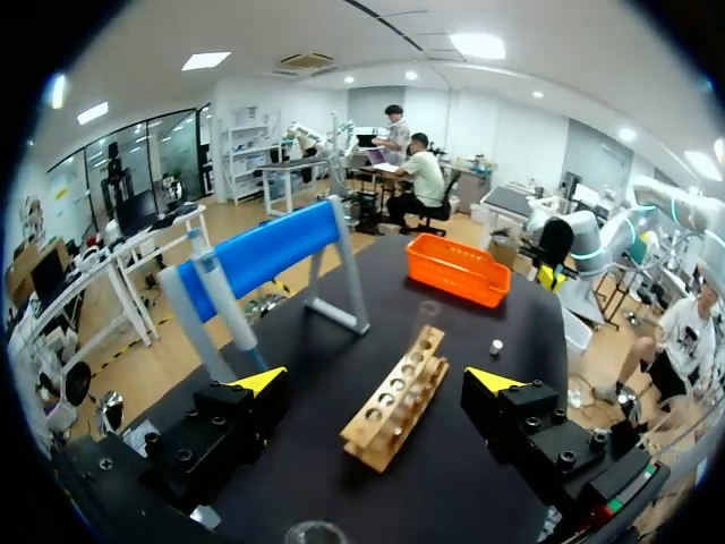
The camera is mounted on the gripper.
I'd like the distance from the camera to the spot at pixel x=374, y=360. No need to be exact. Spell it out.
forty-four centimetres
Compute the depth of the pipette @ x=221, y=302 in camera coordinates. No need to be exact. Spell it out.
twenty-one centimetres
Depth check: which is nearer the camera, the spot at pixel x=241, y=96 or the spot at pixel x=212, y=295?
the spot at pixel x=212, y=295
Could you estimate how far the spot at pixel x=291, y=323 is from the camera? No need to be exact. Spell it out.
fifty-one centimetres
